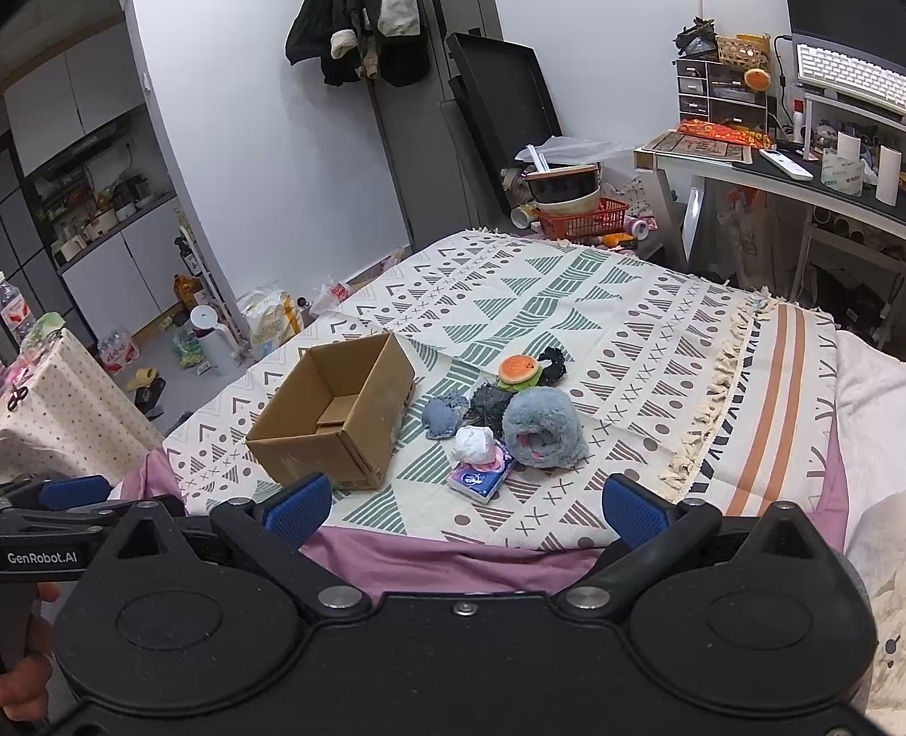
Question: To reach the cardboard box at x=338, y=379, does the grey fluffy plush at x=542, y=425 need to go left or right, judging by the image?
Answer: Left.

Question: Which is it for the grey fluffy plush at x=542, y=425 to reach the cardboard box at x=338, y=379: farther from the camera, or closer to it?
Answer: Farther.

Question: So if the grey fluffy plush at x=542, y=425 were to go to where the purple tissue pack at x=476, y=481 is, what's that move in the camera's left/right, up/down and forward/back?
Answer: Left: 66 mm / down: 62 mm / forward: 18 mm.

